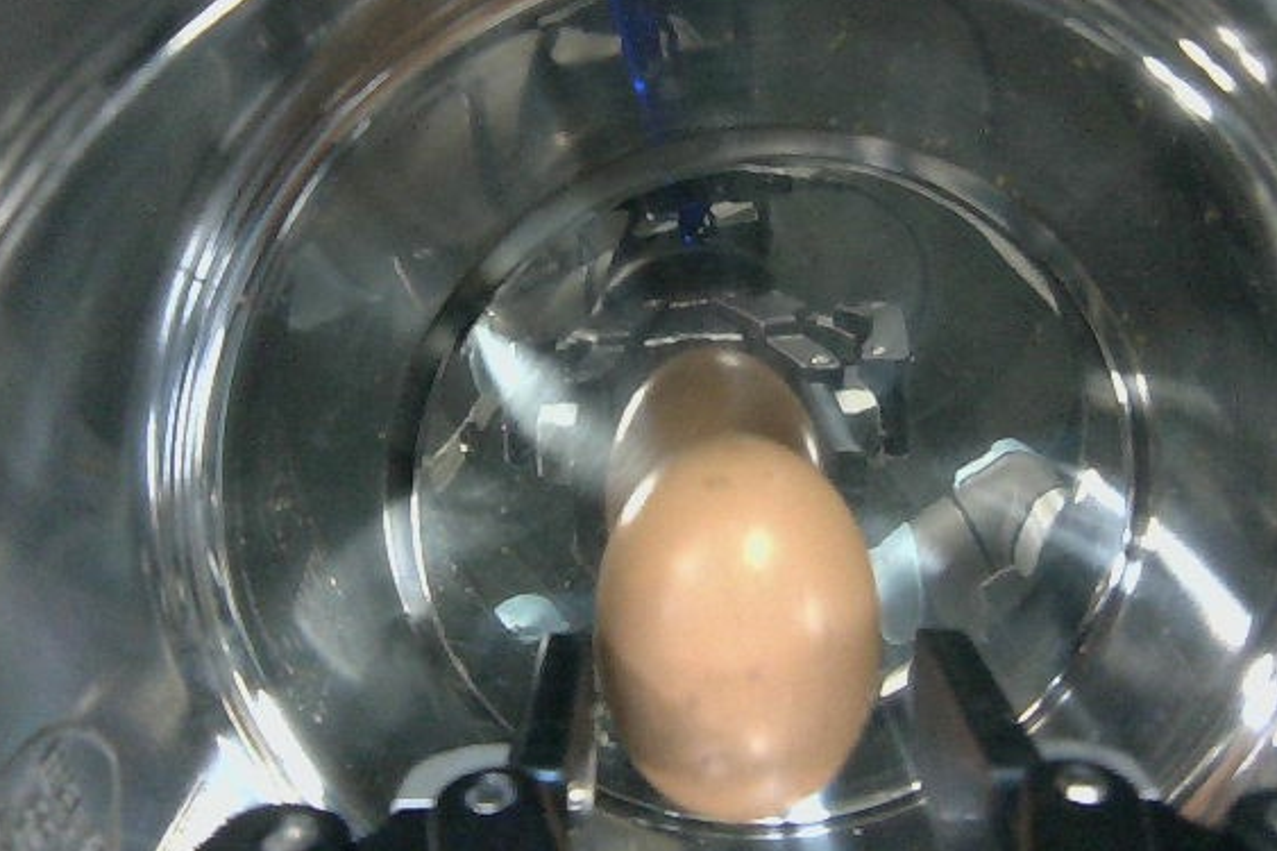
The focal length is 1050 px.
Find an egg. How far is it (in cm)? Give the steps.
Location: (738, 618)
Opposite edges: (600, 642), (877, 613)
Apparent span = √((877 − 600)² + (642 − 613)²) = 279 px
Actual span ≈ 3.6 cm
Depth = focal length × actual span / apparent span = 1050 × 3.6 / 279 = 13.5 cm
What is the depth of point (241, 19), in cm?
13.9
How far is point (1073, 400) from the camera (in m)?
0.194
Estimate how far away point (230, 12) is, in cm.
13.7
